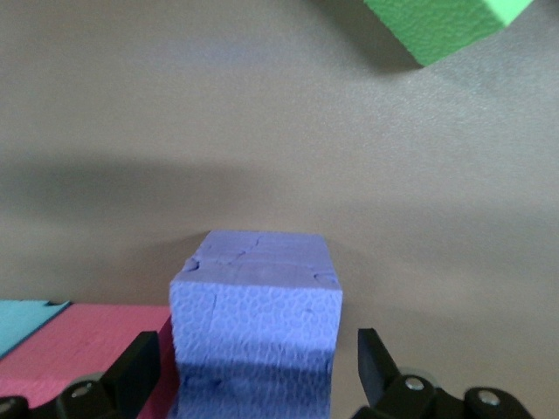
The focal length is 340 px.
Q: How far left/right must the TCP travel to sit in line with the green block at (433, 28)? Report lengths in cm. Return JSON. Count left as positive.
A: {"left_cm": -6.8}
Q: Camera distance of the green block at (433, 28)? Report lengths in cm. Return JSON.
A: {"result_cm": 12.6}
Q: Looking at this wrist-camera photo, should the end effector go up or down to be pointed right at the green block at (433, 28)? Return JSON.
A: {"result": "up"}
